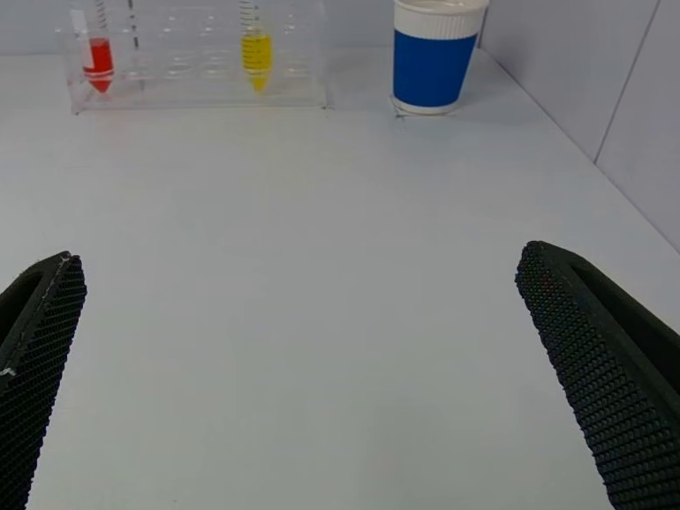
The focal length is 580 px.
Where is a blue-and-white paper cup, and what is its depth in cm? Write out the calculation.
Pixel: (439, 13)
Endpoints: (394, 49), (471, 51)
Size in the image = √((471 − 394)² + (51 − 49)²) = 77 px
Actual size ≈ 6.3 cm
Distance from the camera = focal length × actual size / size in the image = 580 × 6.3 / 77 = 47.5 cm
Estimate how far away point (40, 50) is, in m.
0.674
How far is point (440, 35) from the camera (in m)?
0.460
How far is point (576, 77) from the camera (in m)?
0.460
